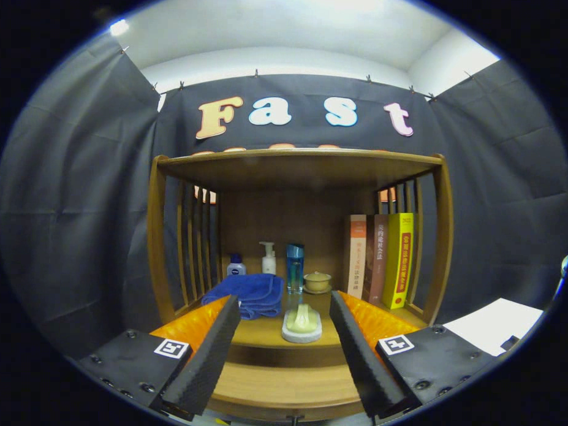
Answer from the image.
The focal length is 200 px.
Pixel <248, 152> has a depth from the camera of 33 centimetres.
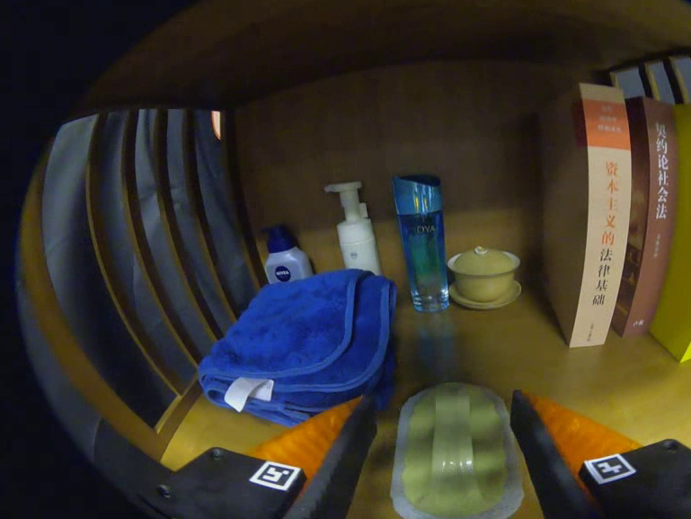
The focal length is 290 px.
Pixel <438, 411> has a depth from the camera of 13 centimetres.
